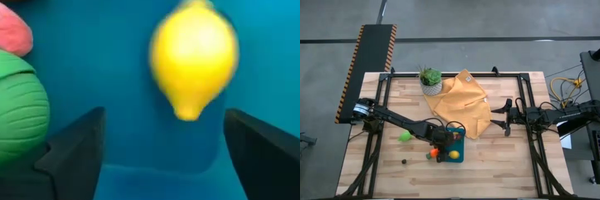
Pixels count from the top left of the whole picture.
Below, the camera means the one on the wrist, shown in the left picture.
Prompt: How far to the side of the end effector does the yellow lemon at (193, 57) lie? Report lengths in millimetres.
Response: right: 15 mm

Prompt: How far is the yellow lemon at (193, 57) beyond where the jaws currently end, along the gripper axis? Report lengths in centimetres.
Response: 2.8 cm

